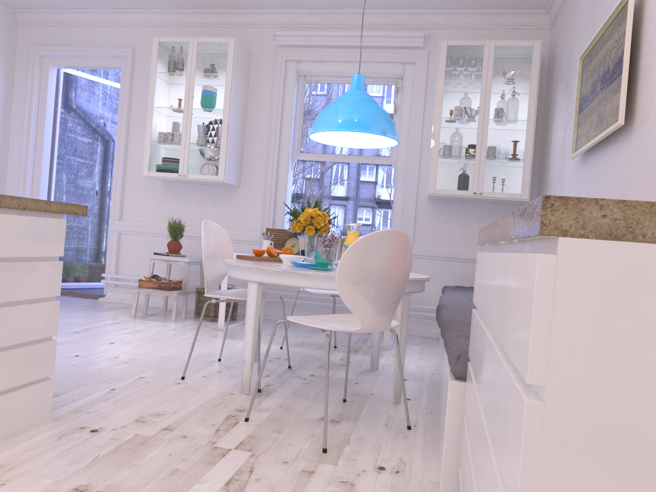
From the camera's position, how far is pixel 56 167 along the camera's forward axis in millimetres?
6202

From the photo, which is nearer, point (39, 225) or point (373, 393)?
point (39, 225)

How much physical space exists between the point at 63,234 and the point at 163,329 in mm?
2257

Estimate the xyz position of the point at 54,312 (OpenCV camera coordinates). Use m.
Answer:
(-1.07, 0.26, 2.21)

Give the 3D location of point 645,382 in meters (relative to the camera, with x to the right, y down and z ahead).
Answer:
(0.34, 0.15, 0.61)

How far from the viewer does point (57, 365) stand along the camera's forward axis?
303 cm

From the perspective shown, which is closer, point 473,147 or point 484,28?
point 473,147

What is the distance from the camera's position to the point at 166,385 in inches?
110

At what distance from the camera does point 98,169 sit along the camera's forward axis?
660cm

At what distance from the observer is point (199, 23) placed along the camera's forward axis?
5.58 meters

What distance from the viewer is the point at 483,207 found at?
5060 millimetres

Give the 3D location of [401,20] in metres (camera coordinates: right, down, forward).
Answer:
(0.68, -2.07, 5.20)

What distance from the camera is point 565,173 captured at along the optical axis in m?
3.88

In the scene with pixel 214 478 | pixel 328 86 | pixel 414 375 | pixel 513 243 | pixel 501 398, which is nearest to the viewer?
pixel 501 398

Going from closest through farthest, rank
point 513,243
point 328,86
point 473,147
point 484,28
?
point 513,243, point 473,147, point 484,28, point 328,86

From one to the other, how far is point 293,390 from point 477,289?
64.6 inches

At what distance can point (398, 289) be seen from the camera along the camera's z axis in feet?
7.56

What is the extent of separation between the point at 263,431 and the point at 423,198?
3.32 m

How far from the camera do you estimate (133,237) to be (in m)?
5.71

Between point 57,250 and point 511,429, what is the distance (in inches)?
77.5

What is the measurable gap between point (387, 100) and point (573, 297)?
498 cm

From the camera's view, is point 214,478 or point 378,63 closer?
point 214,478

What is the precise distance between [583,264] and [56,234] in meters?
2.05
